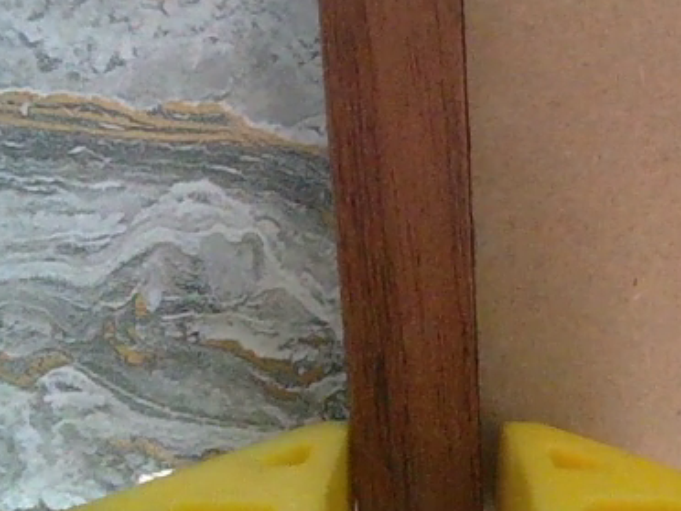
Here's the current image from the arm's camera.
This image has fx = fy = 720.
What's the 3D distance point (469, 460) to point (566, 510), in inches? 0.7
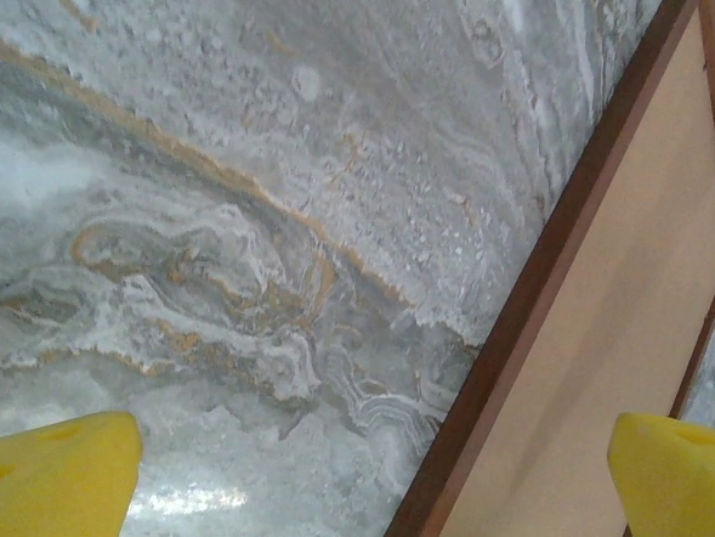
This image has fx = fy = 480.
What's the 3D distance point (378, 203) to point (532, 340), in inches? 4.6
